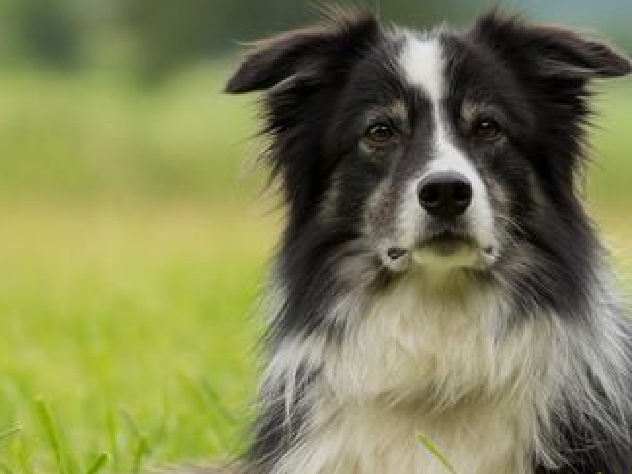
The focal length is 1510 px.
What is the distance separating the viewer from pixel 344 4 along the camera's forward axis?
4.45 m

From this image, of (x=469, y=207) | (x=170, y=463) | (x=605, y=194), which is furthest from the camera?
(x=605, y=194)

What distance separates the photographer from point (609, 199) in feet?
61.7

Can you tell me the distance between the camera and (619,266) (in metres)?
4.54

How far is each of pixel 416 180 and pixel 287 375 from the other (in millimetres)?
695

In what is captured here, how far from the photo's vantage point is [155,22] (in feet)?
63.6

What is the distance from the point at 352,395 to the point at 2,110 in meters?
17.5

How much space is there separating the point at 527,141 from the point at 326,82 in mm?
607

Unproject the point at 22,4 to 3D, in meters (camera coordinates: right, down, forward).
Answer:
(-4.19, -3.31, 21.77)

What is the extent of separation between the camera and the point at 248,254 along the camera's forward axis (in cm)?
1290

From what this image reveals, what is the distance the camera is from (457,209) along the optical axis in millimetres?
3847

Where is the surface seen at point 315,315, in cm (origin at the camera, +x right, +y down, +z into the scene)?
(0, 21, 415)

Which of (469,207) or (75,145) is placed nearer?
(469,207)

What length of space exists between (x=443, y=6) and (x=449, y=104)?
13715 millimetres

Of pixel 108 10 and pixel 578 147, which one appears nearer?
pixel 578 147

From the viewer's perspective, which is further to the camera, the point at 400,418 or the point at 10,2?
the point at 10,2

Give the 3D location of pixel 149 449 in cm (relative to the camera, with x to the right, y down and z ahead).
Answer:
(-57, 73, 519)

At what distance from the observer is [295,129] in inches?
172

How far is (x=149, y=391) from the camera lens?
22.0ft

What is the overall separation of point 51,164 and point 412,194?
15.9 metres

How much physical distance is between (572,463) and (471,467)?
0.26 meters

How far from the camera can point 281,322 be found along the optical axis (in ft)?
14.1

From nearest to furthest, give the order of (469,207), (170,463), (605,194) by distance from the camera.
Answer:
1. (469,207)
2. (170,463)
3. (605,194)
